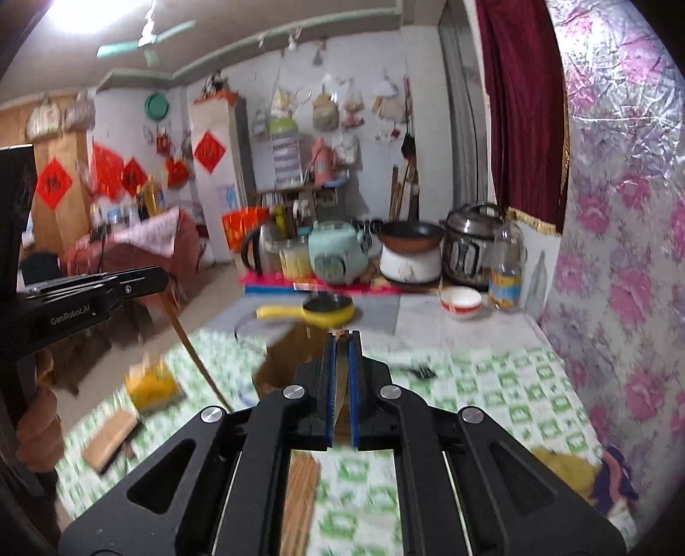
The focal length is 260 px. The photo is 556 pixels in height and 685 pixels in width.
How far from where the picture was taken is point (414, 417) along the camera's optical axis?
6.9 centimetres

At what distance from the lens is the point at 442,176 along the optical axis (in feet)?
6.652

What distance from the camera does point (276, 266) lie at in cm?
114.1

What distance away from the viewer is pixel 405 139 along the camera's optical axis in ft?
6.814

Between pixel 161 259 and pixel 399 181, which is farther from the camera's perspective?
pixel 399 181

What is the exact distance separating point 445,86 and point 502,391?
224.8cm

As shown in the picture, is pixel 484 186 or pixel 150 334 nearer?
pixel 150 334

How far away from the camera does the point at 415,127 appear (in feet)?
6.181

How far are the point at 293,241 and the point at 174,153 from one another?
2.543 meters

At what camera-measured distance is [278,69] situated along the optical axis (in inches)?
77.87

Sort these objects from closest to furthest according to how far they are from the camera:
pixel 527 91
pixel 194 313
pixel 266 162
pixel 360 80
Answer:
1. pixel 527 91
2. pixel 194 313
3. pixel 360 80
4. pixel 266 162

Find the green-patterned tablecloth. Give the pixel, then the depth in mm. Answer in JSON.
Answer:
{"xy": [513, 385], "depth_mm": 404}

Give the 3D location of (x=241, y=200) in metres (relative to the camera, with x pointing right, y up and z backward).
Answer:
(-0.981, 0.713, -2.352)

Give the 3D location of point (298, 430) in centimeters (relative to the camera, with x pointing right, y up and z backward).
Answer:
(-1.4, -4.8, -6.9)

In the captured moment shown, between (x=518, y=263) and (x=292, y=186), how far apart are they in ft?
6.031

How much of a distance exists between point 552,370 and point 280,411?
0.596 meters

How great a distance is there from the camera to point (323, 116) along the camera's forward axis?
2098 mm

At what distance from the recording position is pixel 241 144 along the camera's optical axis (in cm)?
225.3
